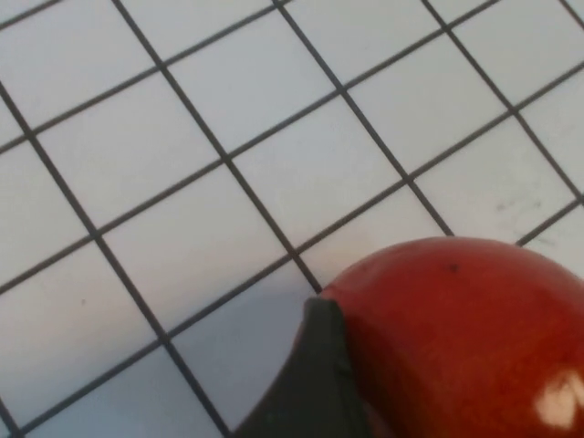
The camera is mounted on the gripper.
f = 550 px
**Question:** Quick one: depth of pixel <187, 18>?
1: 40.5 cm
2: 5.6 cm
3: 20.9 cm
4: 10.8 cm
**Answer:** 3

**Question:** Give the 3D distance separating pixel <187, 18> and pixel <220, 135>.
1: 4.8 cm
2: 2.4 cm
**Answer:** 1

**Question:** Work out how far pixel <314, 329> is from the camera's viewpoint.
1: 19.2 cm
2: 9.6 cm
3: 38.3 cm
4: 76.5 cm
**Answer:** 2

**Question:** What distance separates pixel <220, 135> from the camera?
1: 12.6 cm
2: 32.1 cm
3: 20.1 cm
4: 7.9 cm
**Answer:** 3

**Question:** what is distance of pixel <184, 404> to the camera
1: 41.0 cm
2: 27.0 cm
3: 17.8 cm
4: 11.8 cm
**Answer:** 3

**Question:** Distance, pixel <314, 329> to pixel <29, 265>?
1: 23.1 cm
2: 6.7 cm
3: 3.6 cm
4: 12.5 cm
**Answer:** 4

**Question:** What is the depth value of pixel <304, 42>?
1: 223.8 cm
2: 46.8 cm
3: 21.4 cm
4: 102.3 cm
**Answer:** 3

